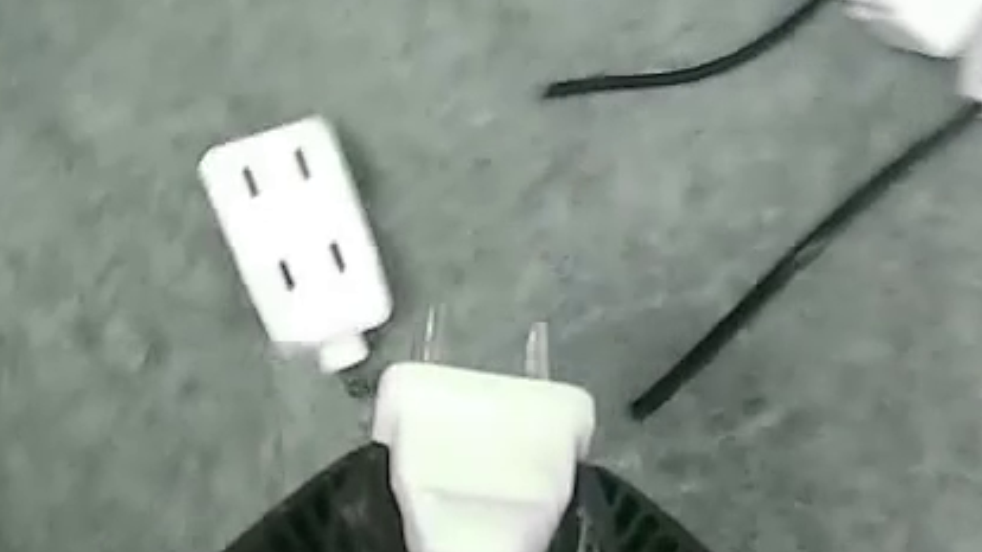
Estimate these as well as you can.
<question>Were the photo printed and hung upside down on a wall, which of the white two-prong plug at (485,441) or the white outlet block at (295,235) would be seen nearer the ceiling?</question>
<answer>the white two-prong plug</answer>
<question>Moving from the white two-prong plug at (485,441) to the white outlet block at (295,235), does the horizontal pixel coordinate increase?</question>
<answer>no</answer>
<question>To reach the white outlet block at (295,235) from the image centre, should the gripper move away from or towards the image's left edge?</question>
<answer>towards</answer>
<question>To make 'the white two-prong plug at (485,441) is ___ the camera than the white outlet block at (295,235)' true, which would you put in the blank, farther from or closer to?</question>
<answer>closer to</answer>
